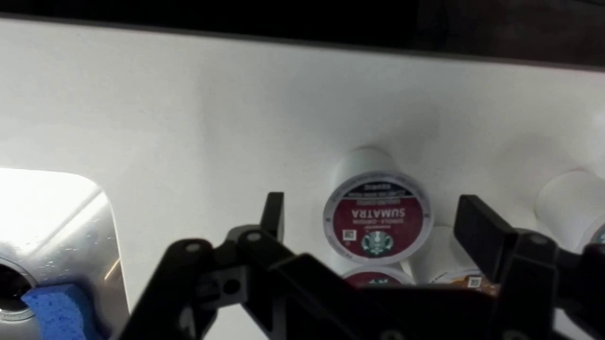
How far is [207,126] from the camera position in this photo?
0.611 ft

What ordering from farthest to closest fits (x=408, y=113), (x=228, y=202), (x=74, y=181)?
(x=74, y=181)
(x=228, y=202)
(x=408, y=113)

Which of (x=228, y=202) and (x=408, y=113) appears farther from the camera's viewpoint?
(x=228, y=202)

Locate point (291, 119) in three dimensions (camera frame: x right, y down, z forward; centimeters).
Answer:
(-0.7, -2.8, 18.4)

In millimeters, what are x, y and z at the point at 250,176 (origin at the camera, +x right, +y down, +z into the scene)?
(-31, 3, 199)

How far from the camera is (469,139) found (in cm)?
18.9

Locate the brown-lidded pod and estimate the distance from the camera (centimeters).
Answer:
[442, 250], 19.0 centimeters

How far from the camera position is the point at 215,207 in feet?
0.68

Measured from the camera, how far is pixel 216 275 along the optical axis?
0.361 ft

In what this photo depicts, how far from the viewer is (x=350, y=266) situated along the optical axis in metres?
0.17

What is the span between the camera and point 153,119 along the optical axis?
0.606 ft

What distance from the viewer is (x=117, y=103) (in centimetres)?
18.1

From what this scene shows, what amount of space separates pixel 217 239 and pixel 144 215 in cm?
4.6

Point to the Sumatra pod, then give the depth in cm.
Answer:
(378, 221), 15.7 cm

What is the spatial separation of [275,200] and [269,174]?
54 millimetres

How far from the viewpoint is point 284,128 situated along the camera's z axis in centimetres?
18.6

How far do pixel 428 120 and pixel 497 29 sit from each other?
0.82 meters

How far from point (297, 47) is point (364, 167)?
6.7 centimetres

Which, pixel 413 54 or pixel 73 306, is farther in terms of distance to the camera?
pixel 73 306
